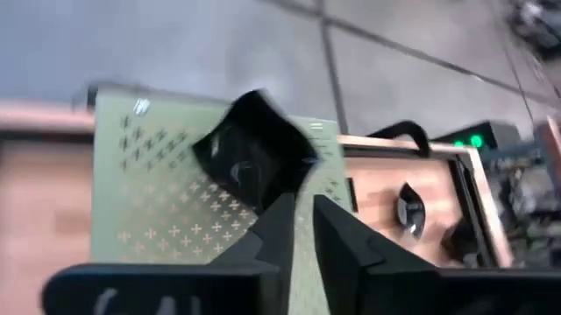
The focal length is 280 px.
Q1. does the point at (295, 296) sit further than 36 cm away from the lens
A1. No

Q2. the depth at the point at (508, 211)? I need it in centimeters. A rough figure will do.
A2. ~244 cm

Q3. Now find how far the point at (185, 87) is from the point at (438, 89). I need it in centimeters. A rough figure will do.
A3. ~241 cm

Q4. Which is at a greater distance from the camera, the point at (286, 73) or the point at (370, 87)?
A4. The point at (370, 87)

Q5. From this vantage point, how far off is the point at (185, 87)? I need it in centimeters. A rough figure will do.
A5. ~134 cm

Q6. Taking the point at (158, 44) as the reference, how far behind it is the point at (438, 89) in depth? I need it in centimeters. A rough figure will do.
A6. ~137 cm

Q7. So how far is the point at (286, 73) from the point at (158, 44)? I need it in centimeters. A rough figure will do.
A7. ~72 cm

